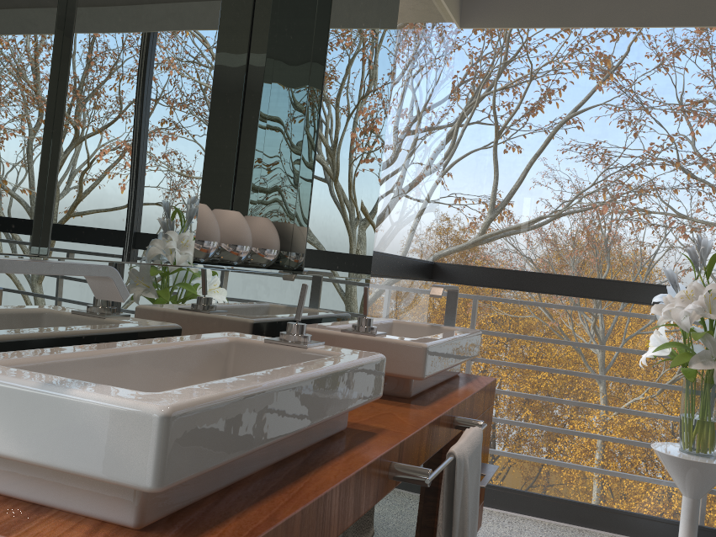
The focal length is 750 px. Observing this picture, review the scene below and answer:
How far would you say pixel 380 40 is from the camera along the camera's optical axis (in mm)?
2436

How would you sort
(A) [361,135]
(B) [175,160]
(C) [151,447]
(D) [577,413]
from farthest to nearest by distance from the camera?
(D) [577,413]
(A) [361,135]
(B) [175,160]
(C) [151,447]

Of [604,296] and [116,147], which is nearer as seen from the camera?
[116,147]

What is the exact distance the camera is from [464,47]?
243 inches

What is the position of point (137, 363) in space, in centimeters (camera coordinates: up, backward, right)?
(-15, -117, -34)

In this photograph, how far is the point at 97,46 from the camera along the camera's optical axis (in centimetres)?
115

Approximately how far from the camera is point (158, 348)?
1.22 metres

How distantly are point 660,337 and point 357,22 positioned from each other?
160 centimetres

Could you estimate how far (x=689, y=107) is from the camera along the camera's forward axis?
1260 cm

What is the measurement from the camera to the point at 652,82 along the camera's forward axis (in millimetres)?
5251

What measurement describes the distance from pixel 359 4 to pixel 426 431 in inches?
50.5

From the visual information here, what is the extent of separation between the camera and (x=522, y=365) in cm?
743

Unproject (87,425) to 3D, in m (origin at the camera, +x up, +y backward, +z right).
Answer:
(-0.16, -0.77, -0.28)

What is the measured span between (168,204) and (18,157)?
1.15ft

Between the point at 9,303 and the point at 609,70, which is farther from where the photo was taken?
the point at 609,70

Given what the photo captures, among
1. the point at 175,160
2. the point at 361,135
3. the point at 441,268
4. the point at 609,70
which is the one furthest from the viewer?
the point at 609,70

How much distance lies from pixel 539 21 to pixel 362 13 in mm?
1446

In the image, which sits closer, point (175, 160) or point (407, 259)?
point (175, 160)

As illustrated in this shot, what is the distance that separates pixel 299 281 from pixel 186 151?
675mm

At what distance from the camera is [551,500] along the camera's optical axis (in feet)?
10.8

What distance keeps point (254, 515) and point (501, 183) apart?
5.00 meters

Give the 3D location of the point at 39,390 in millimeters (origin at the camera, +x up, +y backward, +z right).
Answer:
(-130, -795, -339)

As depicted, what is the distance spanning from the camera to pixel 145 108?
1.28m
